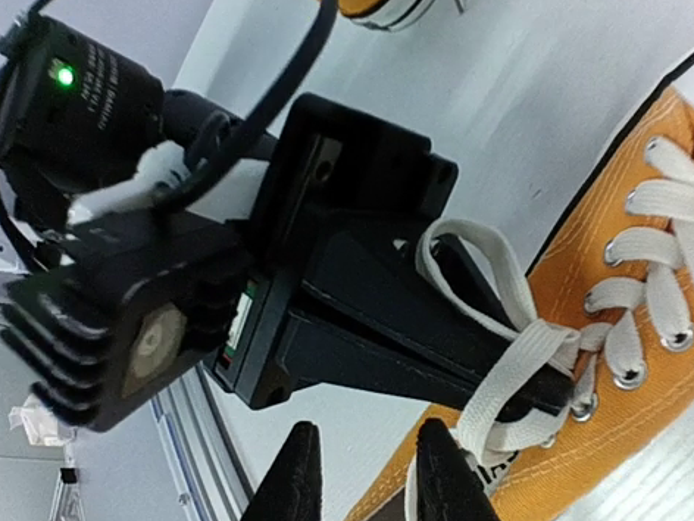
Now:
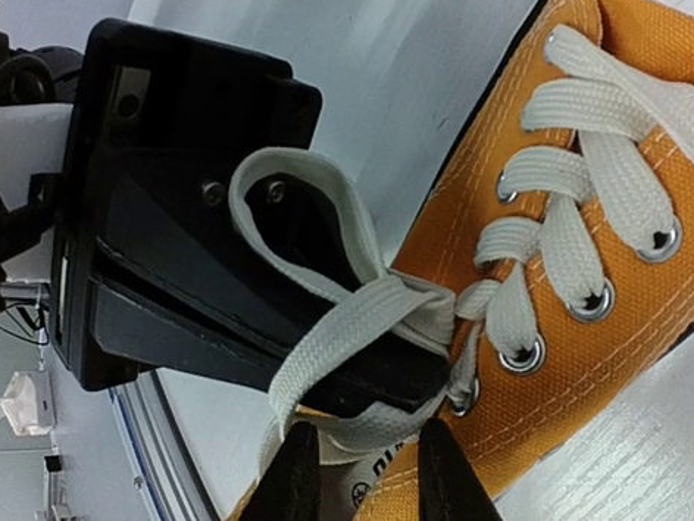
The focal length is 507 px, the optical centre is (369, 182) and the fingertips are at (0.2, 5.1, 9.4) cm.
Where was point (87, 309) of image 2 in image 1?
[276, 339]
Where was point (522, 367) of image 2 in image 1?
[629, 384]
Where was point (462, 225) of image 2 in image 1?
[573, 281]
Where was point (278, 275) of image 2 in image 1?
[465, 317]
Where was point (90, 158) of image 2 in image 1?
[285, 211]
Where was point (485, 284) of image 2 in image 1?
[600, 326]
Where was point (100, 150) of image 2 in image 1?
[306, 208]
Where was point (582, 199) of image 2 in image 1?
[677, 267]
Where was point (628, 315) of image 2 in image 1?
out of view
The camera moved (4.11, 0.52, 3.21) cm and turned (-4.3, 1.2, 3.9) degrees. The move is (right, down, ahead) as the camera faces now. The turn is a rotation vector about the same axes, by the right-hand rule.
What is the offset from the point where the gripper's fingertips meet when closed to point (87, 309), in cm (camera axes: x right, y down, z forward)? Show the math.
Match in image 1: (276, 339)
Lens distortion: too large to triangulate
Depth: about 10.9 cm
Right of the camera: about -6.9 cm
Down from the camera: about 3.1 cm
Offset = (right, down, depth) - fingertips = (-6.9, 3.1, 10.9) - (0.2, 5.1, 9.4) = (-7.1, -2.0, 1.5) cm
Between the fingers? no
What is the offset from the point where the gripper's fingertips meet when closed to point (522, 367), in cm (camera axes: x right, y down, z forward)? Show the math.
Match in image 1: (629, 384)
Lens distortion: too large to triangulate
Depth: about 8.9 cm
Right of the camera: about 2.9 cm
Down from the camera: about 3.5 cm
Offset = (right, down, depth) - fingertips = (2.9, 3.5, 8.9) - (0.2, 5.1, 9.4) = (2.7, -1.6, -0.5) cm
Between the fingers? maybe
